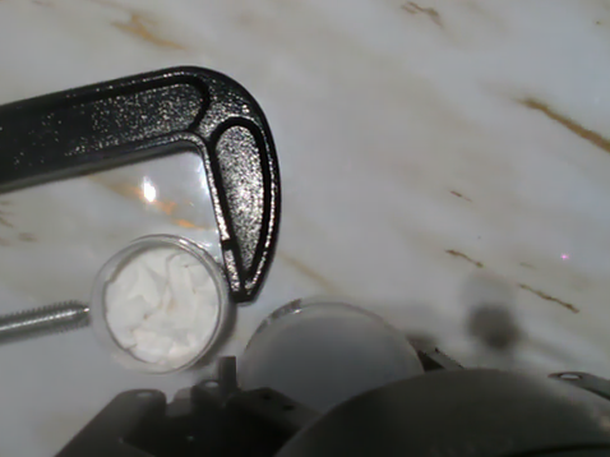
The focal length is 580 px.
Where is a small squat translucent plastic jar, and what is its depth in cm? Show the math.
Pixel: (153, 241)
Edge pixels: (111, 353), (209, 255)
Size in the image = √((209 − 111)² + (353 − 255)²) = 139 px
Real size ≈ 6.6 cm
Depth = focal length × real size ÷ size in the image = 580 × 6.6 ÷ 139 = 27.5 cm
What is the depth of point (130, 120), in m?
0.33
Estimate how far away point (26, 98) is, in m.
0.33
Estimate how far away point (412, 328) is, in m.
0.34
